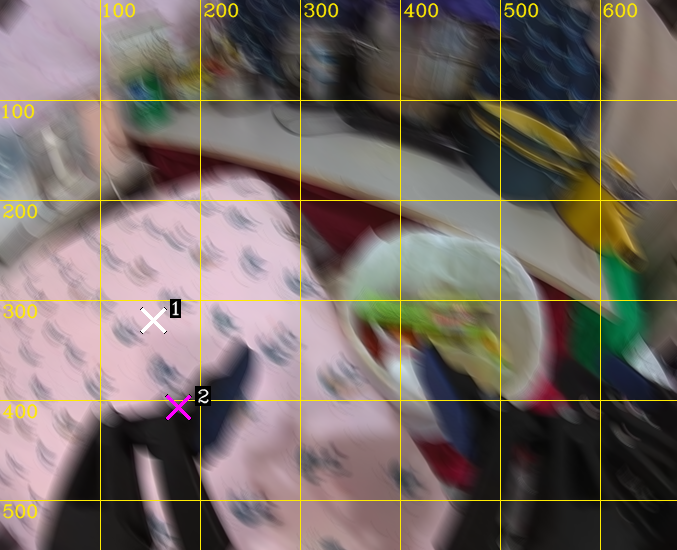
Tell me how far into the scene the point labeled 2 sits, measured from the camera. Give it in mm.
Approx. 63 mm.

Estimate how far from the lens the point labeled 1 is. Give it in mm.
Approx. 260 mm.

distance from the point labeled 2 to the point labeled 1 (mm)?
Approx. 257 mm.

